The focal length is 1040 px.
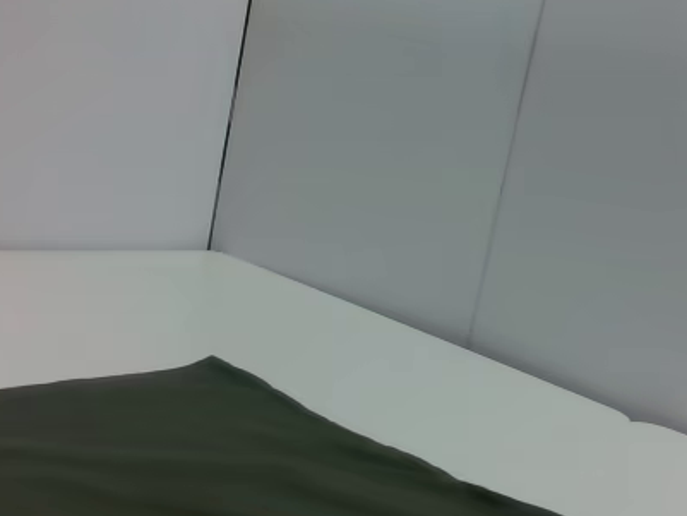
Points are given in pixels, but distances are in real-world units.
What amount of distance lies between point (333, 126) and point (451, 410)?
1.411 ft

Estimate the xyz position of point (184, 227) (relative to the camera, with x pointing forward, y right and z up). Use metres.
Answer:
(1.265, -0.194, 0.038)

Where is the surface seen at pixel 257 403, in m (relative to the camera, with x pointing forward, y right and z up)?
(0.779, -0.064, -0.109)

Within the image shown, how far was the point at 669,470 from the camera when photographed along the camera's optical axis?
2.712ft

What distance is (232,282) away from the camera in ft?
3.807

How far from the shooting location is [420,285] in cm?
112.4

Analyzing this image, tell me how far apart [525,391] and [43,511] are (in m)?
0.536

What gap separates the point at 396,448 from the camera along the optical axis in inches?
29.23

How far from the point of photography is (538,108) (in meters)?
1.024

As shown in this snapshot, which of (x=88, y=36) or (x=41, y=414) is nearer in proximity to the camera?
(x=41, y=414)

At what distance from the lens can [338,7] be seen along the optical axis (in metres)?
1.167

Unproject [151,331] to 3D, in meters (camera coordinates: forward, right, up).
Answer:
(0.914, -0.169, -0.065)

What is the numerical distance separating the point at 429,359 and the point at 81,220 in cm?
42.1

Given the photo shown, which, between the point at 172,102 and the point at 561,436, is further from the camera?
the point at 172,102

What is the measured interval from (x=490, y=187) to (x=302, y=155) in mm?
252

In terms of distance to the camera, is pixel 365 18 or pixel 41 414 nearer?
pixel 41 414

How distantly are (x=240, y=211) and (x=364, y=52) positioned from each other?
0.258m

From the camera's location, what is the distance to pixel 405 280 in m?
1.137

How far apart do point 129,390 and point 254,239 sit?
52.6 cm

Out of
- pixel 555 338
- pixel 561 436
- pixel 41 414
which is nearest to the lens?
pixel 41 414

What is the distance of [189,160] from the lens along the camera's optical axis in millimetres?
1242

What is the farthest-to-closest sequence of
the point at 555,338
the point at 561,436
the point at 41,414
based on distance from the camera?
1. the point at 555,338
2. the point at 561,436
3. the point at 41,414

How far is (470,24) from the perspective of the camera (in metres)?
1.066
